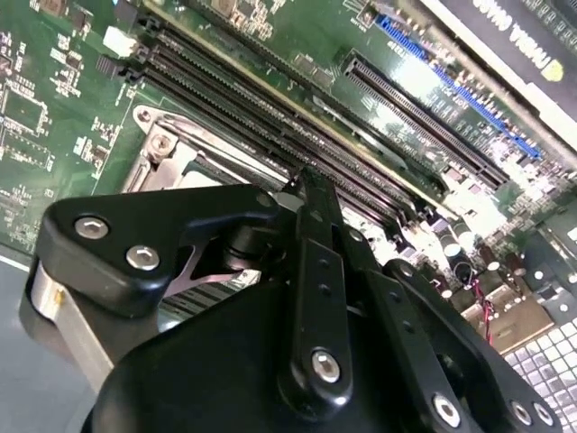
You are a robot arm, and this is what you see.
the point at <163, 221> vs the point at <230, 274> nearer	The point at <163, 221>.
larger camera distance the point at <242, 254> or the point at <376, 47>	The point at <376, 47>.
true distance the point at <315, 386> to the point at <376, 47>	12.5 centimeters.
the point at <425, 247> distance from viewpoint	19.4 centimeters.
